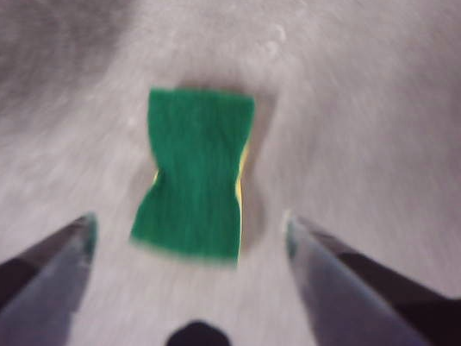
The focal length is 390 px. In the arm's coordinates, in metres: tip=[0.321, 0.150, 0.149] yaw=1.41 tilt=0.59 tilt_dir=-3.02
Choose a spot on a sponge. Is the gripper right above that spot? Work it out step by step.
Sponge: pixel (188, 217)
Spot straight below the gripper: (226, 233)
Error right in the image ~ -0.023 m
Error up in the image ~ 0.009 m
Image right, in the arm's axes = (cos(yaw), sin(yaw)) = (cos(1.41), sin(1.41)) = (0.160, 0.987)
Image up, in the arm's axes = (-sin(yaw), cos(yaw)) = (-0.987, 0.160)
Move = error right * image right + error up * image up = -0.023 * (0.160, 0.987) + 0.009 * (-0.987, 0.160) = (-0.013, -0.021) m
Target = tip + move = (0.321, 0.150) + (-0.013, -0.021) = (0.308, 0.129) m
Distance to move = sqrt((-0.013)**2 + (-0.021)**2) = 0.025 m
Lined up (within 0.02 m)? 0.025 >= 0.02, so no
